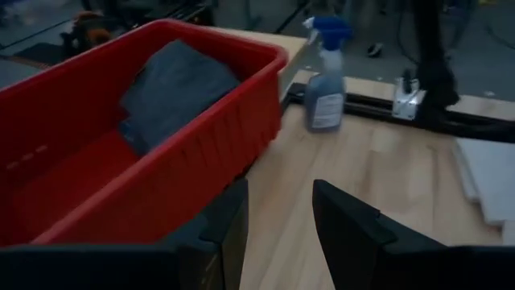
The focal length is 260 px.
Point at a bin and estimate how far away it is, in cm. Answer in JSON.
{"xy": [76, 196], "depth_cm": 54.3}
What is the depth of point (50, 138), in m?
0.581
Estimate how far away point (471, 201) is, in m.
0.510
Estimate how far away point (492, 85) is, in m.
2.101
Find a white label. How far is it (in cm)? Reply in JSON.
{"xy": [330, 103], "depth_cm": 61.9}
